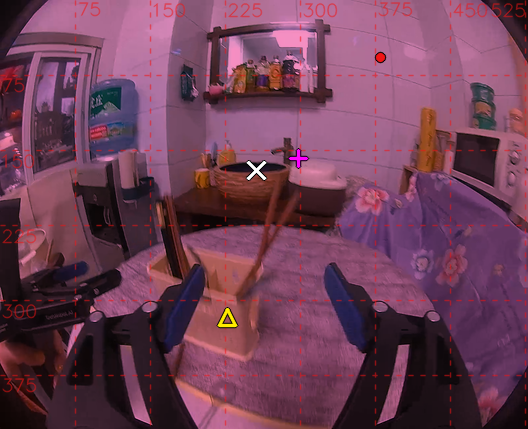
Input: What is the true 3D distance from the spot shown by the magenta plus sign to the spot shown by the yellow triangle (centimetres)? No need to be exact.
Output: ~109 cm
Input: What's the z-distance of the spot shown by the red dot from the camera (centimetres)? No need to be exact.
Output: 81 cm, roughly.
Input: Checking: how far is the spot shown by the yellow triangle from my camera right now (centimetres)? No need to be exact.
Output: The camera is 21 cm from the spot shown by the yellow triangle.
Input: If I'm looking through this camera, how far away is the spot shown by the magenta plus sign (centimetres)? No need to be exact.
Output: Estimated at 117 cm.
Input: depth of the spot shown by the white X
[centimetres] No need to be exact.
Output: Somewhere near 112 cm.
